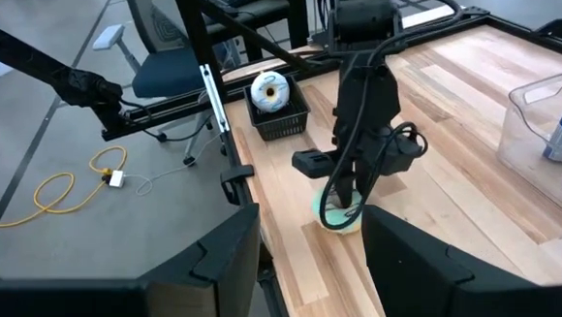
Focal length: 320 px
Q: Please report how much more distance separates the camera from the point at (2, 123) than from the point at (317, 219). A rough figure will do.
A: 253 centimeters.
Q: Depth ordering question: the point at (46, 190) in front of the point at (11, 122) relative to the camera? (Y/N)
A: Y.
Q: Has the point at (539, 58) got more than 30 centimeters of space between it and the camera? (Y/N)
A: Y.
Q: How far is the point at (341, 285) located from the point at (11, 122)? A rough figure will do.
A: 374 centimeters.
